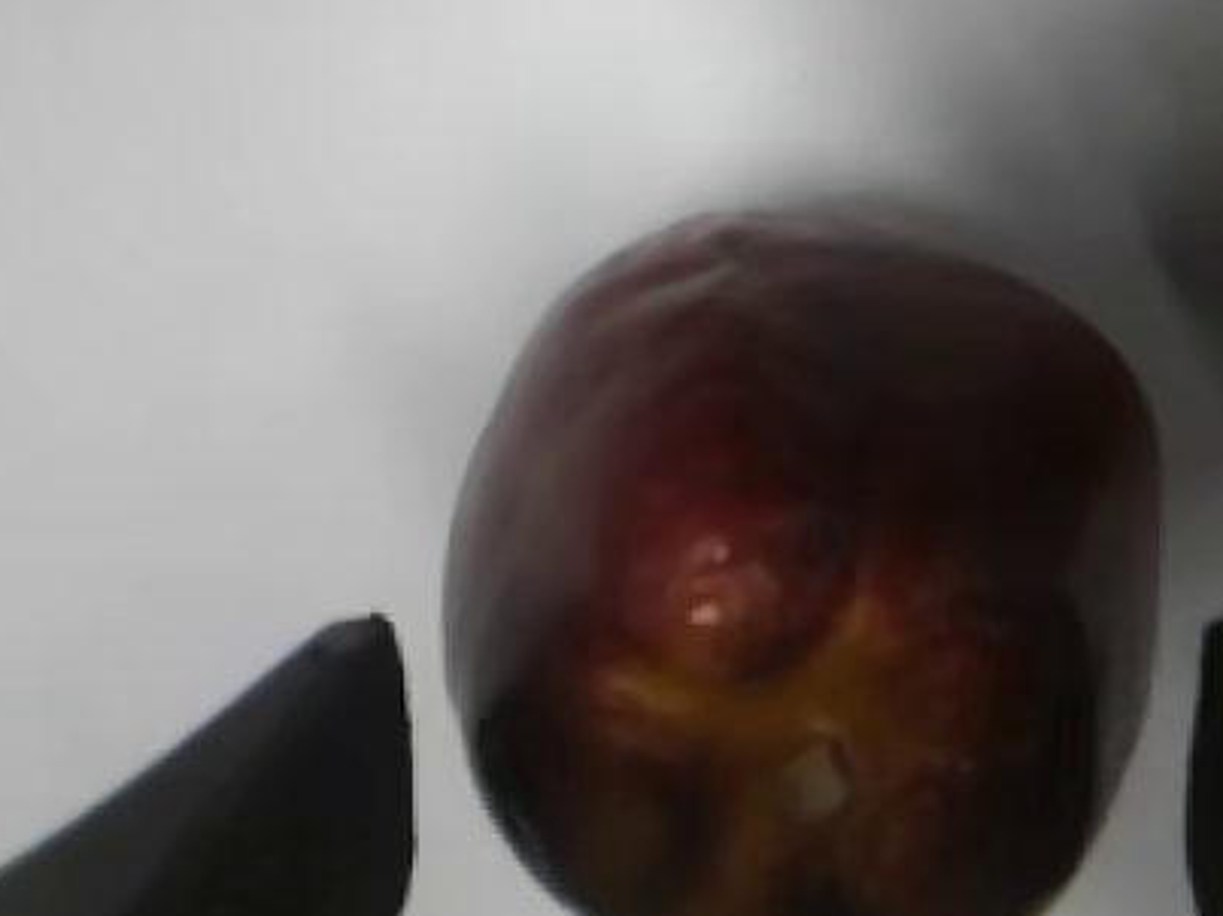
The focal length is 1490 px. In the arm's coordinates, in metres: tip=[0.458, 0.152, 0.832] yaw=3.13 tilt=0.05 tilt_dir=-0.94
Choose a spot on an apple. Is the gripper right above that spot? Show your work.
Apple: at (802, 611)
Going straight down, the gripper lands at: (786, 722)
Error right in the picture ≈ 0.001 m
Error up in the picture ≈ 0.013 m
Picture right, in the arm's axes = (cos(yaw), sin(yaw)) = (cos(3.13), sin(3.13)) = (-1.000, 0.012)
Picture up, in the arm's axes = (-sin(yaw), cos(yaw)) = (-0.012, -1.000)
Move = error right × picture right + error up × picture up = 0.001 × (-1.000, 0.012) + 0.013 × (-0.012, -1.000) = (-0.001, -0.013) m
Goal = tip + move = (0.458, 0.152) + (-0.001, -0.013) = (0.457, 0.139) m
Length of the move = √((-0.001)² + (-0.013)²) = 0.013 m
Lined up (within 0.02 m)? 0.013 < 0.02, so yes
